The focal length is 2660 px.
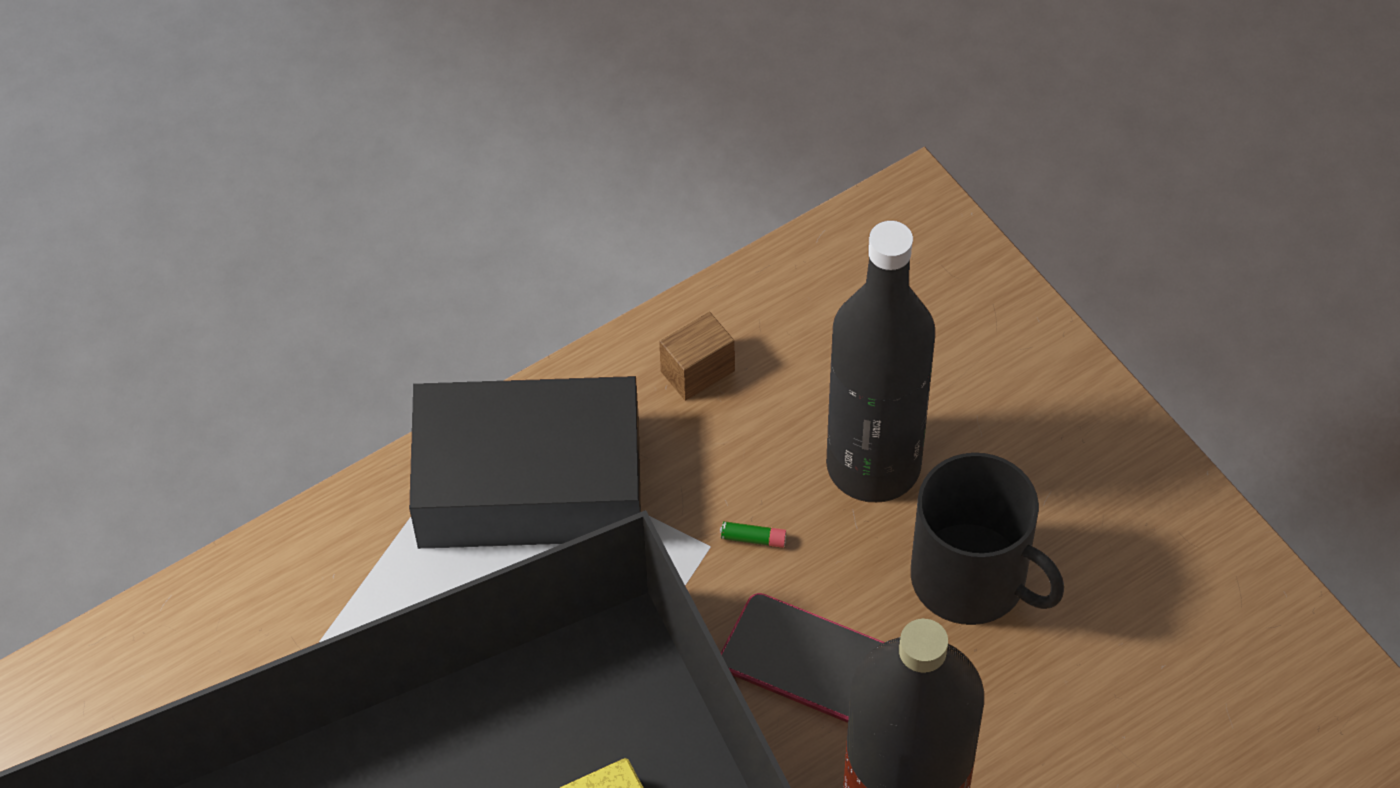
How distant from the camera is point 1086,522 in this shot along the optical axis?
208.0 cm

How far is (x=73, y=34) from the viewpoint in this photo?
3.225m

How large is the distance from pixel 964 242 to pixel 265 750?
0.716 metres

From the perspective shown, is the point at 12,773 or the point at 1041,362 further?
the point at 1041,362

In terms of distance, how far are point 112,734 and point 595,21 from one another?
1550mm

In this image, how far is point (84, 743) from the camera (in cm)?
185.9

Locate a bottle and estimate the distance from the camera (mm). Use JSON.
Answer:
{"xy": [914, 713], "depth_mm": 1704}

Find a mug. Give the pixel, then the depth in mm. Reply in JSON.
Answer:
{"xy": [978, 522], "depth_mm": 2072}

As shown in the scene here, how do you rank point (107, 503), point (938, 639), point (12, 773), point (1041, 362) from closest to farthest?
1. point (938, 639)
2. point (12, 773)
3. point (1041, 362)
4. point (107, 503)

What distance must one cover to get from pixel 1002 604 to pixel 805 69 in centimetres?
128.8

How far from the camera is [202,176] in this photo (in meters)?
3.105

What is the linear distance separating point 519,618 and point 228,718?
227 millimetres

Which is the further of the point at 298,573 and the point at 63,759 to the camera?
the point at 298,573

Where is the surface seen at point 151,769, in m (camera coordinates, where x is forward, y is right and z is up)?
(1.930, -0.398, -0.273)

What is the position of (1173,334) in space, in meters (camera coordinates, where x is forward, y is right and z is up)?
(2.965, 0.528, 0.066)

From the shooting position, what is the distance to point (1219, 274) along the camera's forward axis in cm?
300.8

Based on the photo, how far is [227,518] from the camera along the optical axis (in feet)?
9.367

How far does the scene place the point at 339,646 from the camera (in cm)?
190.7

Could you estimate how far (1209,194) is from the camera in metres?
3.069
